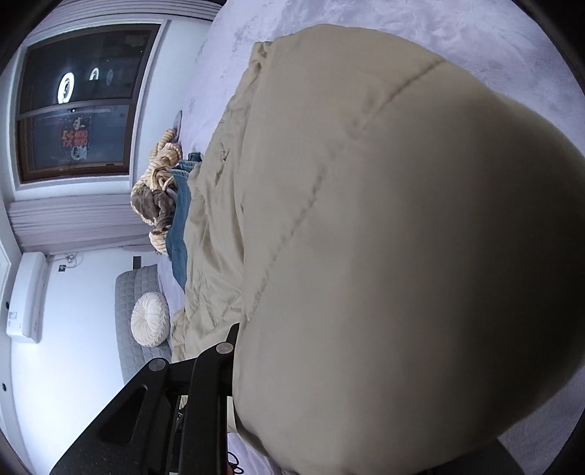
I'd like to know how much farther pixel (99,306) is than the white round cushion near (150,323) from where the camera is. Answer in cm. Tell me briefly.

Looks like 24.9cm.

distance from camera to pixel (116,163)? Answer in cm. Tell me briefly.

148.8cm.

checking depth order, pixel (158,343) or pixel (187,163) nearer the camera? Tell me briefly.

The nearer one is pixel (187,163).

